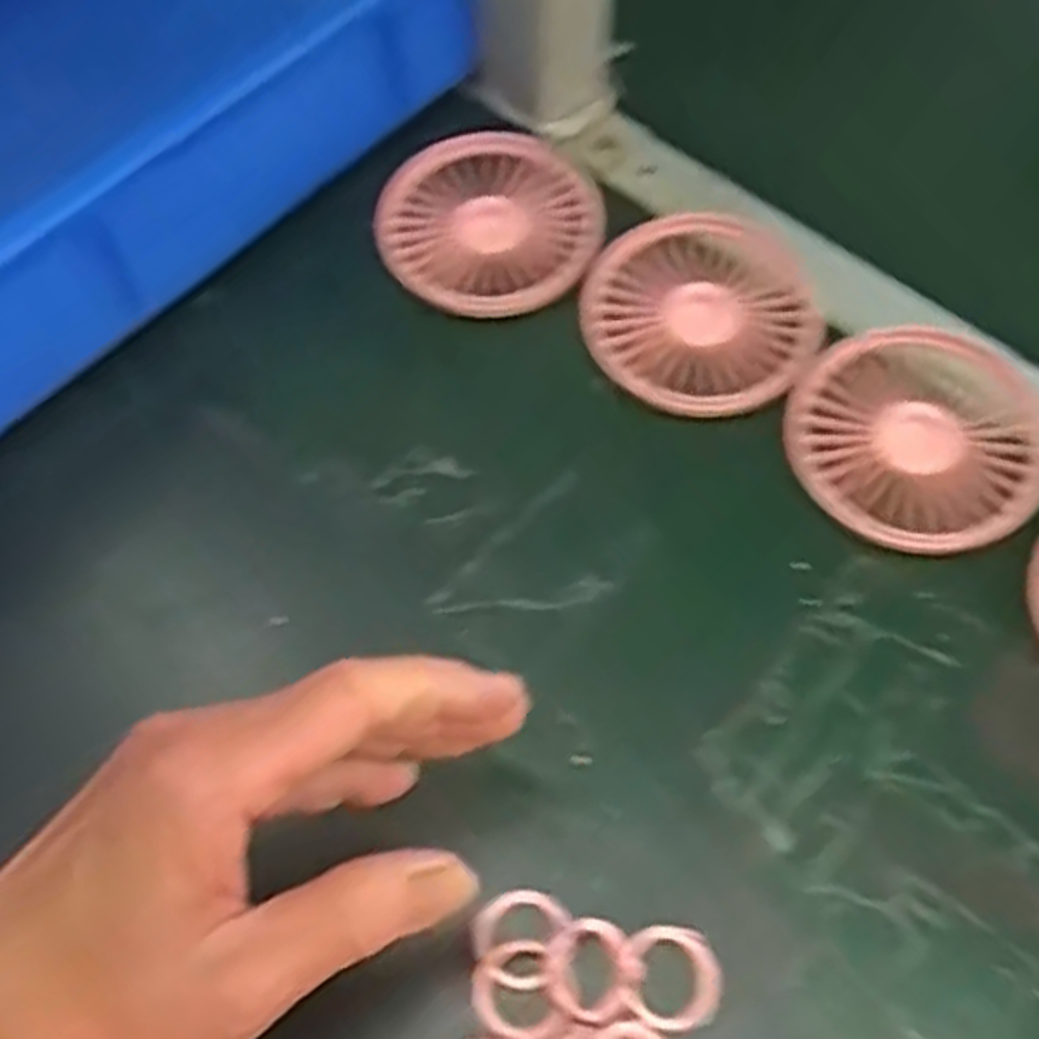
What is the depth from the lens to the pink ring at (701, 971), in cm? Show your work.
Edges: (674, 925), (674, 1034)
True size parallel to the image plane: about 3.2 cm
Apparent size = 1034 - 925 = 109 px
Focal length: about 1080 px
Distance = focal length * true size / apparent size = 1080 * 3.2 / 109 = 31.7 cm
